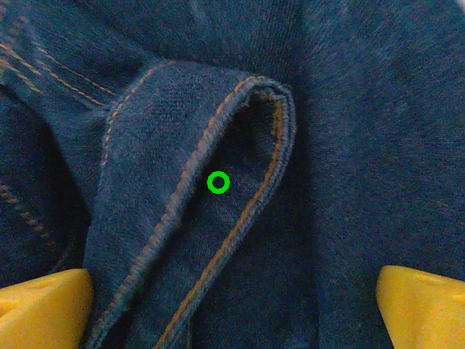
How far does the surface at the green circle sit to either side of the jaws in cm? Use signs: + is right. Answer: -0.5
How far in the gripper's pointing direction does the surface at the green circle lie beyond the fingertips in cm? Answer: 0.8
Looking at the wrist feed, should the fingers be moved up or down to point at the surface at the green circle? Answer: up
